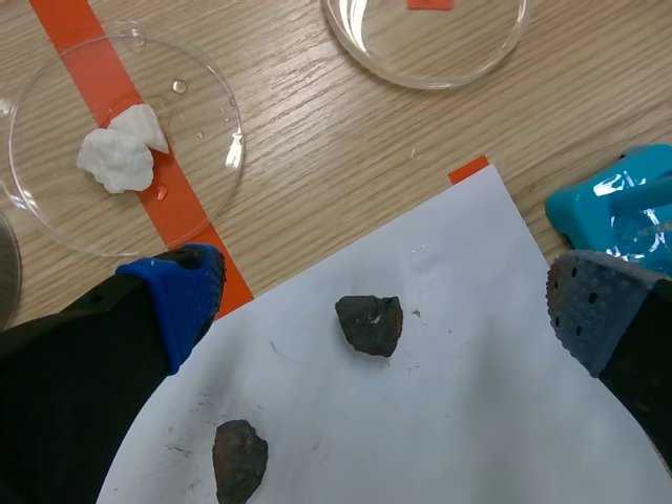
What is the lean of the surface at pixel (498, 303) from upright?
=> 89 deg
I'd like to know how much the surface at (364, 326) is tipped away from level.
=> 16 deg
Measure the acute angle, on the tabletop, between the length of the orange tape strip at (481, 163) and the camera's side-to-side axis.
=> 27 deg
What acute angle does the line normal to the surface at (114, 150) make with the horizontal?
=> 78 deg
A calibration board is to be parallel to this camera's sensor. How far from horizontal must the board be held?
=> 7 deg
